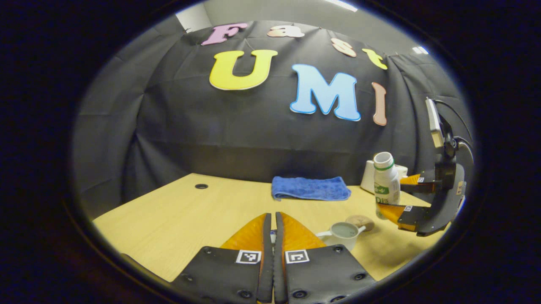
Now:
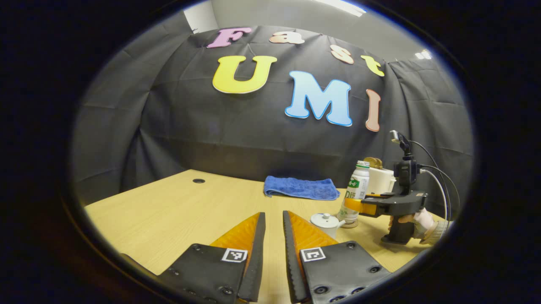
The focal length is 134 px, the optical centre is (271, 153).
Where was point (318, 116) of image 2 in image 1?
[325, 111]
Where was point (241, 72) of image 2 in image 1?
[240, 67]
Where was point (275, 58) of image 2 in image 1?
[276, 52]
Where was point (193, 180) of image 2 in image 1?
[196, 186]
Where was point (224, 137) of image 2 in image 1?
[226, 137]
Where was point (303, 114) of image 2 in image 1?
[310, 109]
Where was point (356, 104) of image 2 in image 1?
[363, 98]
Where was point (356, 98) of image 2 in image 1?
[363, 91]
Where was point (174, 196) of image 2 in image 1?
[177, 206]
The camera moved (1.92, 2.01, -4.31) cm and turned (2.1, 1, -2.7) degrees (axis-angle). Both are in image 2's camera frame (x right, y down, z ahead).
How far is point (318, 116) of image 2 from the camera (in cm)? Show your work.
In image 1: (325, 111)
Lens distortion: too large to triangulate
Estimated depth ≈ 63.3 cm
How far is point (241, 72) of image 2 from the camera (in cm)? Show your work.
In image 1: (240, 67)
Lens distortion: too large to triangulate
Estimated depth ≈ 60.9 cm
